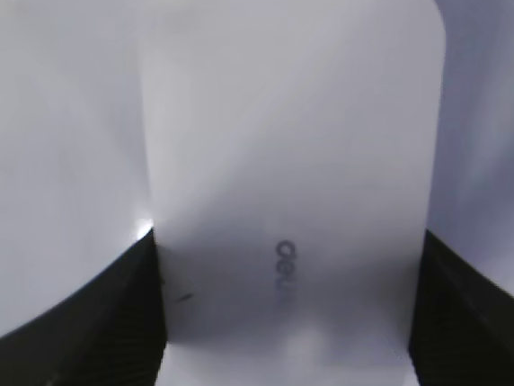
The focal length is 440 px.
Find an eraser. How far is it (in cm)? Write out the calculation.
Location: (293, 121)
Edges: (150, 178), (431, 178)
Size in the image = 431 - 150 = 281 px
Physical size ≈ 6.2 cm
Distance from the camera = focal length × physical size / size in the image = 440 × 6.2 / 281 = 9.7 cm
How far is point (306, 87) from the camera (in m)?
0.093
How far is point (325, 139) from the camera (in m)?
0.095
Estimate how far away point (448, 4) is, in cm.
10.3
